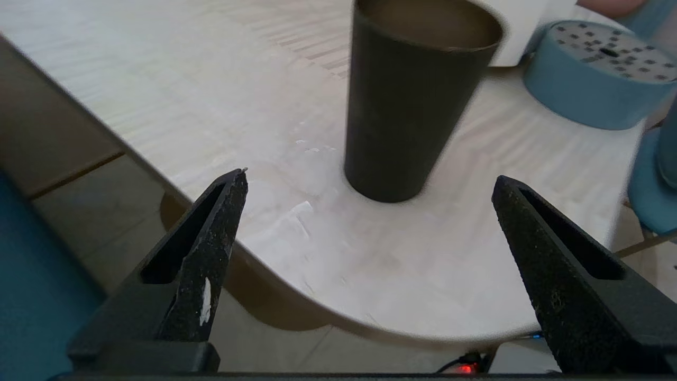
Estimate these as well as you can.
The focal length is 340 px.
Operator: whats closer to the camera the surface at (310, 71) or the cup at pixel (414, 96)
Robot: cup at pixel (414, 96)
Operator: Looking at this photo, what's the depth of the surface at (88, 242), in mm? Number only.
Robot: 1078
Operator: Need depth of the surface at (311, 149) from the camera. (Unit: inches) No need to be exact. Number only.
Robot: 11
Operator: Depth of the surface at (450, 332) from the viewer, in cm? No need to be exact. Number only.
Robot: 19
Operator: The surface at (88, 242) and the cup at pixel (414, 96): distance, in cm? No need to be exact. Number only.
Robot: 124
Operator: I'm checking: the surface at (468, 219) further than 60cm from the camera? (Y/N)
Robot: N
